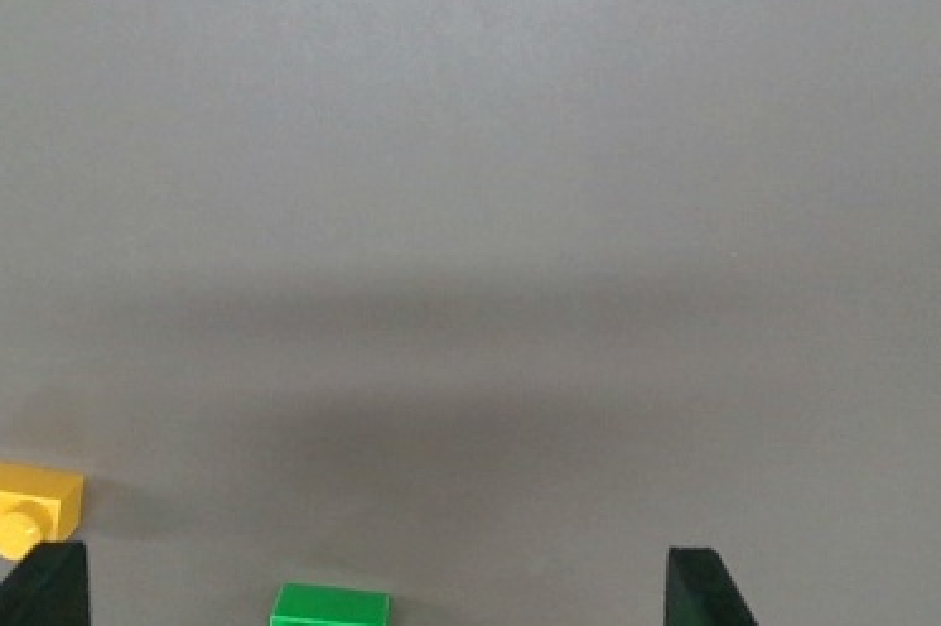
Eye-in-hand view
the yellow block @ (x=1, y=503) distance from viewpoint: 51.8 cm.
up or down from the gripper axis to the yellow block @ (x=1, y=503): Down.
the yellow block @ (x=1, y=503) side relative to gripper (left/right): Left.
